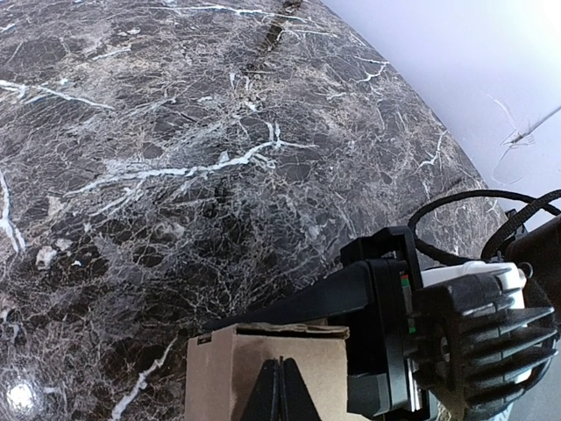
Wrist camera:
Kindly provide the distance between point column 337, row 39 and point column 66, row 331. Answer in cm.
54.0 centimetres
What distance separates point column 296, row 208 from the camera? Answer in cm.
25.1 centimetres
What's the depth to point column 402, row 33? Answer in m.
0.522 metres
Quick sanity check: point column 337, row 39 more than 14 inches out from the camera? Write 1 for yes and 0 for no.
1
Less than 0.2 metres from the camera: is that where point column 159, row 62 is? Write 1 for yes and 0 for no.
0
